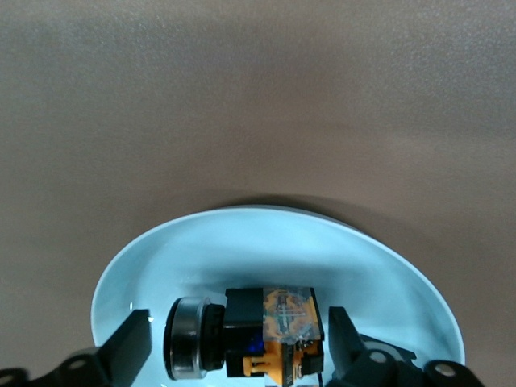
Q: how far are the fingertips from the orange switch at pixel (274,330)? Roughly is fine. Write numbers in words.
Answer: Four centimetres.
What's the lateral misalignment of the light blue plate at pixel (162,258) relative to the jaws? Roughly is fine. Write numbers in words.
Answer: Left by four centimetres.
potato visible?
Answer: No.
